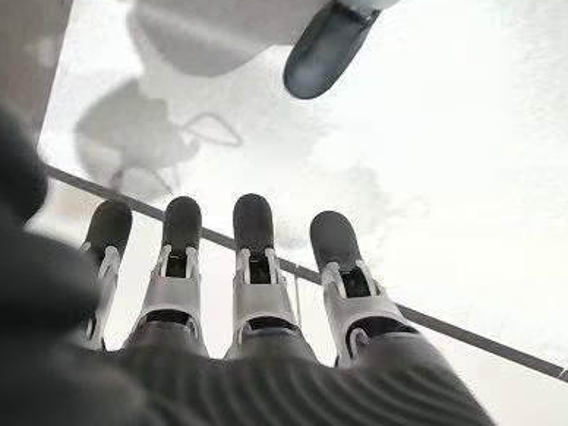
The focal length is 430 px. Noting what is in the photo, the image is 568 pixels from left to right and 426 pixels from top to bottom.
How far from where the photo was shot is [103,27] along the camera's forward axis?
537mm

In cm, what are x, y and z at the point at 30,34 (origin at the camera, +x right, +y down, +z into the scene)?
(-33.9, -24.4, 53.4)

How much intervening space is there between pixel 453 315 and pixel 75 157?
56.8 centimetres

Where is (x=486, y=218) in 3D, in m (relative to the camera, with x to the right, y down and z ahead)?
(0.245, 0.008, 0.617)

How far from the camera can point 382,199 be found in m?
0.608

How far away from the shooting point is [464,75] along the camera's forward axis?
0.566 meters

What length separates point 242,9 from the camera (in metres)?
0.537

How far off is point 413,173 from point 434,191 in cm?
3.4

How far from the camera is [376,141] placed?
587 millimetres

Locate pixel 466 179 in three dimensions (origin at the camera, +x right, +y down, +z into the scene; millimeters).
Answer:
(216, -41, 602)

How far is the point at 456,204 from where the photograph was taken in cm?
61.1

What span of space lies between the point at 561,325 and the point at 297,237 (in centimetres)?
35.4

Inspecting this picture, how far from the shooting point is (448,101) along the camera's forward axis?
0.574m

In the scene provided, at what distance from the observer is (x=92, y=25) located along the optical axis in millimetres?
536

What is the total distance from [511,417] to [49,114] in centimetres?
65.4

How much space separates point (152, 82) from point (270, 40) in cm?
15.8

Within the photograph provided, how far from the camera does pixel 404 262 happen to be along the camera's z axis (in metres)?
0.634

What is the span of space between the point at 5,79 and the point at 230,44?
32.3cm
